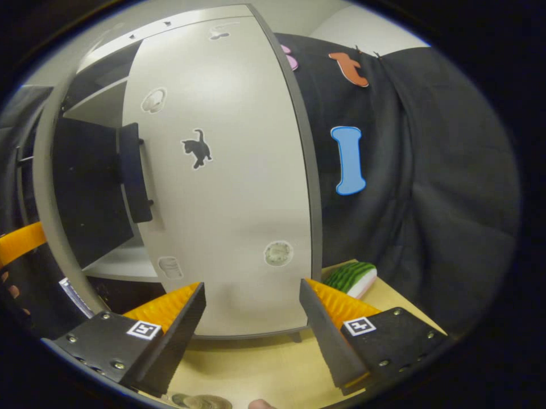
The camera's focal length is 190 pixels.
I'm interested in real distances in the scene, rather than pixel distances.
Operator: Determine the distance from the spot at (375, 263) to the spot at (231, 118).
Robot: 944 millimetres.
Operator: which of the spot at (341, 190) and the spot at (247, 136) does the camera see from farther away
Robot: The spot at (341, 190).
Operator: From this vantage point, how far off is the spot at (120, 223)?
Robot: 407 millimetres.
Operator: Guess how far the spot at (375, 263) is from the lens.
Robot: 784 millimetres.
Operator: closer one? the spot at (166, 328) / the spot at (139, 118)
Robot: The spot at (166, 328).
